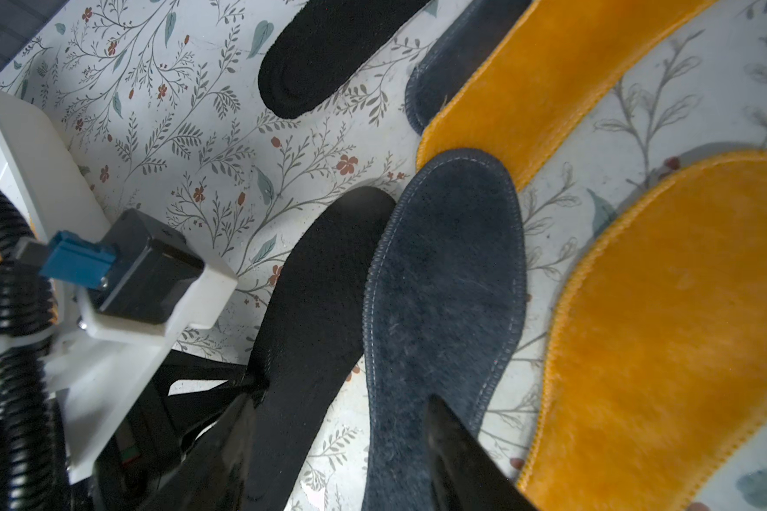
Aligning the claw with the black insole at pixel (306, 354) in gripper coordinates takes 2.4 centimetres to the left and 5.8 centimetres down.
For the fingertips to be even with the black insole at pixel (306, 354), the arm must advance 8.0 centimetres.
